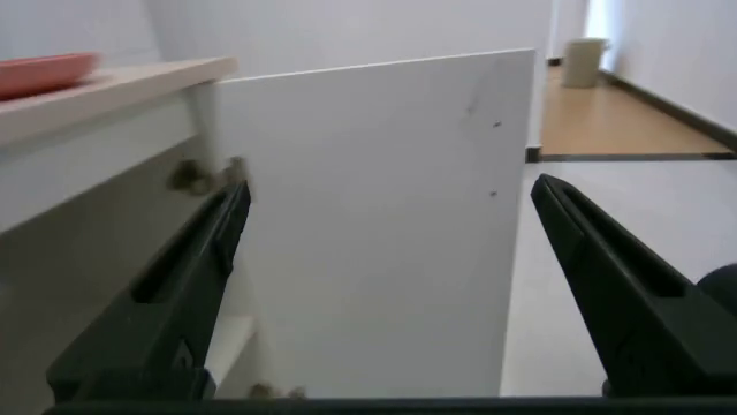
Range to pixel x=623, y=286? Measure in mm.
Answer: ~84 mm
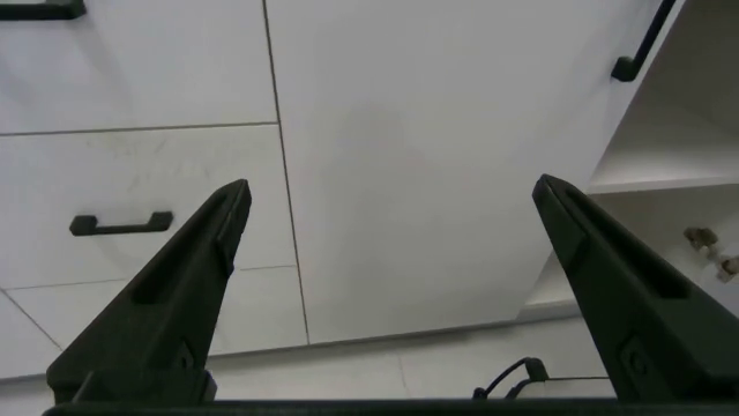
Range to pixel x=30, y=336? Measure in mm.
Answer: ~559 mm
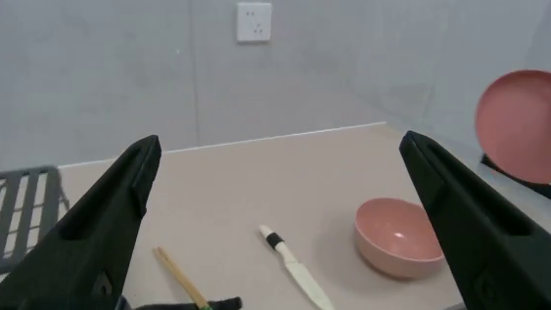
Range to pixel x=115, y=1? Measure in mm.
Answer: ~655 mm
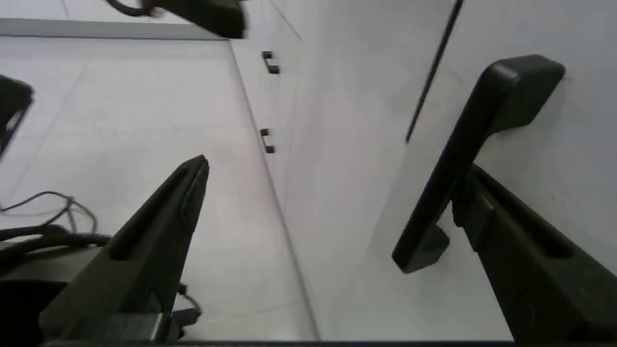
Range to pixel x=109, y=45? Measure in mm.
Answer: ~1745 mm
